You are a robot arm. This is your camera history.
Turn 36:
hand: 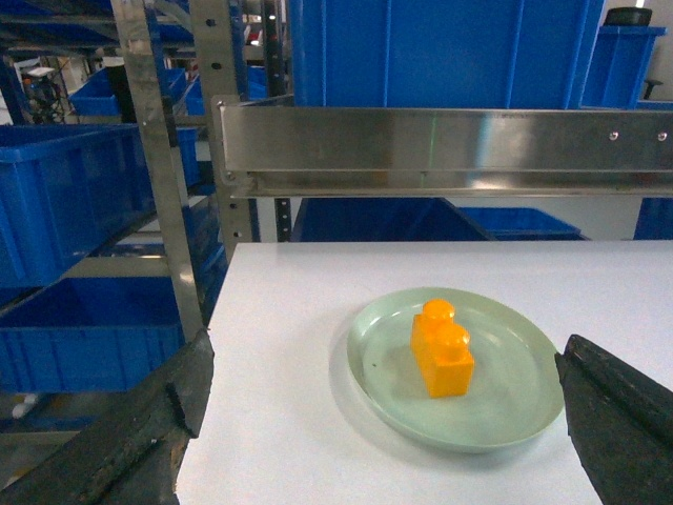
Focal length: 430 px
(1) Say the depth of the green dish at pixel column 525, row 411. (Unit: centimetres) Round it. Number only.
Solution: 32
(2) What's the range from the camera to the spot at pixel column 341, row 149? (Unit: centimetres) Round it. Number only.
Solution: 47
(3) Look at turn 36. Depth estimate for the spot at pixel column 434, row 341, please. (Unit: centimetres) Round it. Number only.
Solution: 33
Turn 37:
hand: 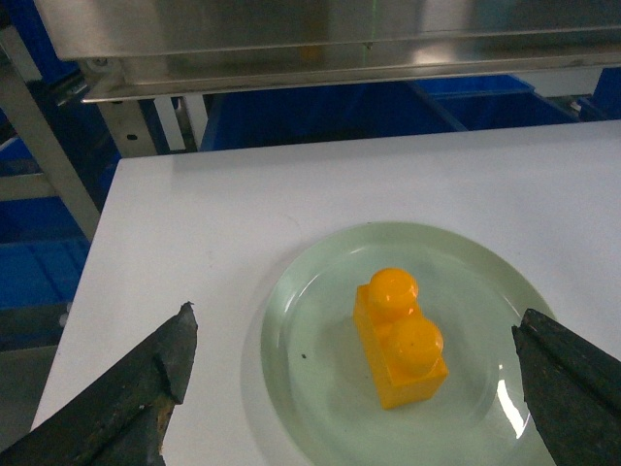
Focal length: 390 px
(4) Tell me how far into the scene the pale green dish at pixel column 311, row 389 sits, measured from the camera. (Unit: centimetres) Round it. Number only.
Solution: 23
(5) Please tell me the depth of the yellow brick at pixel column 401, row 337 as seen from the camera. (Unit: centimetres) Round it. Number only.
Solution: 19
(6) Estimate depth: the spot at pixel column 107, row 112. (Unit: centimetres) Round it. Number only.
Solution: 45
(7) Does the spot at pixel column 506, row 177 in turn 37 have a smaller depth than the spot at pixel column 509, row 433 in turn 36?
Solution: no
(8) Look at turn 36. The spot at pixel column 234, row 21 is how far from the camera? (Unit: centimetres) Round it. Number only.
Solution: 54
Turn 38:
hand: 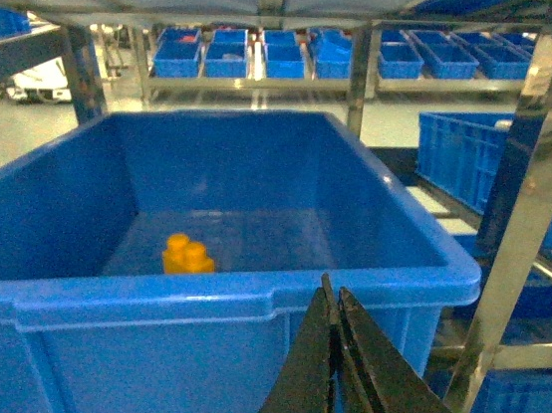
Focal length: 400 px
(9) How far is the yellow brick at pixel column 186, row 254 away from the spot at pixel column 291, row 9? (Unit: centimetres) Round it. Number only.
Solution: 44
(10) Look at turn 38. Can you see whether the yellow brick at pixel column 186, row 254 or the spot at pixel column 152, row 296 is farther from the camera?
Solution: yellow brick at pixel column 186, row 254
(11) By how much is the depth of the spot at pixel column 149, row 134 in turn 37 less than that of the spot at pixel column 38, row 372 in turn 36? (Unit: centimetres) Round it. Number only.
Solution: 46
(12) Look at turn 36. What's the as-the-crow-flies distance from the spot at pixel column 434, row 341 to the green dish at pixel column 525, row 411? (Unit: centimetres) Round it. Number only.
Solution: 9
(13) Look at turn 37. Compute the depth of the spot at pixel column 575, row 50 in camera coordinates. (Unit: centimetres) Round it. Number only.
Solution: 34
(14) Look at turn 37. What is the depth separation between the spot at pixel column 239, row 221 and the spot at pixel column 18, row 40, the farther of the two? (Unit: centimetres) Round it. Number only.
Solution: 6
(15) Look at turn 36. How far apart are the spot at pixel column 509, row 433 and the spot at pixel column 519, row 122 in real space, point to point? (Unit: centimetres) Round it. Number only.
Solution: 33
